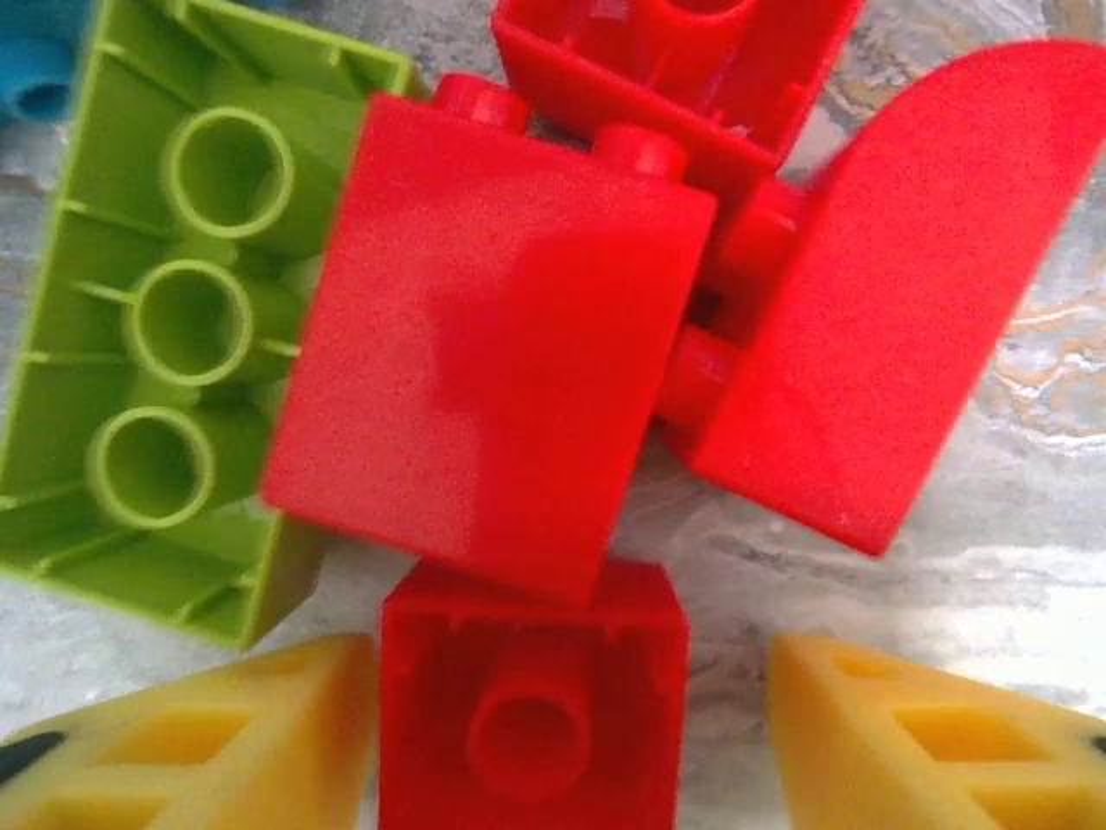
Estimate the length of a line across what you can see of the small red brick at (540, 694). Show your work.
True span ≈ 3.2 cm
Endpoints: (379, 694), (685, 694)
Span in the image = 685 − 379 = 306 px
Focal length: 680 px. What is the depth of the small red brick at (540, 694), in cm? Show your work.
Depth = focal length × true span / span in the image = 680 × 3.2 / 306 = 7.1 cm
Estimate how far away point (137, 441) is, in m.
0.075
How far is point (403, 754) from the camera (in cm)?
7.2
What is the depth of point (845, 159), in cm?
5.9
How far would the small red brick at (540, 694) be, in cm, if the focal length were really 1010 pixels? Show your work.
Depth = focal length × true span / span in the image = 1010 × 3.2 / 306 = 10.6 cm
